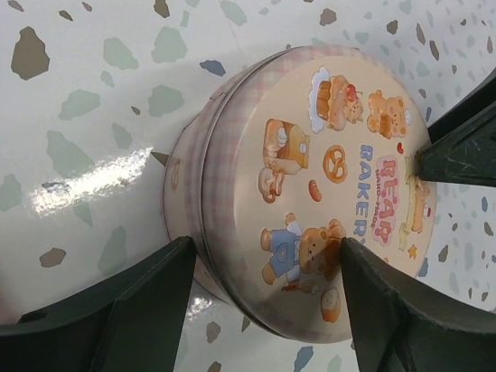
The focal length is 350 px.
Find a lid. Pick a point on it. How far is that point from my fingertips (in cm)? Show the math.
Where the fingertips would meet: pixel (266, 245), depth: about 14.8 cm
Lid: pixel (317, 138), depth: about 14.3 cm
Forward = object depth - fingertip depth = 14.3 - 14.8 = -0.5 cm
Right of the fingertips: about 2.1 cm
Down from the fingertips: about -4.4 cm
Straight-line distance = sqrt(forward^2 + right^2 + down^2) = sqrt((-0.5)^2 + 2.1^2 + (-4.4)^2) = 4.9 cm
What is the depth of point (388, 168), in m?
0.167
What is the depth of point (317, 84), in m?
0.143
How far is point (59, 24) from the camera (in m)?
0.170
